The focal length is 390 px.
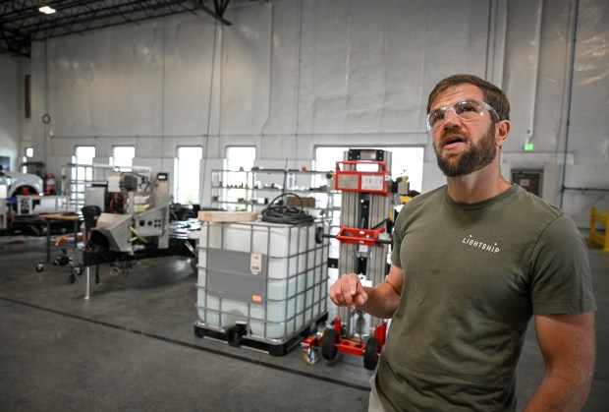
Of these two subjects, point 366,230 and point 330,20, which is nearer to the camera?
point 366,230

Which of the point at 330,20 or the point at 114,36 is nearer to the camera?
the point at 330,20

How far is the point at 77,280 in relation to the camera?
17.4 ft

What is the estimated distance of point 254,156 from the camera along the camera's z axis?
11328mm

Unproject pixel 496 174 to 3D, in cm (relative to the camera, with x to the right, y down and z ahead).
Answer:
(54, -9, 108)

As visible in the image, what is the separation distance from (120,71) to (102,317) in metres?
11.6

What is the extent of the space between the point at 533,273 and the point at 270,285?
2450mm

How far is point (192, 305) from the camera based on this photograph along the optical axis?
14.8 feet

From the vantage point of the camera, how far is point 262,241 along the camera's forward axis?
3178 millimetres

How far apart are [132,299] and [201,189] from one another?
751cm

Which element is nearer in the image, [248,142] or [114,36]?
[248,142]

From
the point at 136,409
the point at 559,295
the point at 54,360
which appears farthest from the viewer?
the point at 54,360

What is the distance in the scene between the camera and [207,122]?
11797 mm

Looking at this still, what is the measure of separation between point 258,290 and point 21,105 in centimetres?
1846

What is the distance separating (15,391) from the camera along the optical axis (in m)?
2.57

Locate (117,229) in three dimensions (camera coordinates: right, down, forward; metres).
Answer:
(-2.19, 0.28, 4.50)

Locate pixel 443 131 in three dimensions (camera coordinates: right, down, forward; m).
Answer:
(0.39, -0.21, 1.09)

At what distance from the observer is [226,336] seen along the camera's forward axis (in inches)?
130

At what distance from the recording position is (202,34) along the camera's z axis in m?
11.8

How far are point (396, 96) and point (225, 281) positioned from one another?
301 inches

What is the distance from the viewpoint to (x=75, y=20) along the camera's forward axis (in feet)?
44.0

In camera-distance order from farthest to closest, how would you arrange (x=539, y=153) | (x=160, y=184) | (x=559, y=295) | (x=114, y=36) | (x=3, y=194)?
(x=114, y=36) → (x=539, y=153) → (x=3, y=194) → (x=160, y=184) → (x=559, y=295)

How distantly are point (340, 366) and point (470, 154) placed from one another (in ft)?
8.26
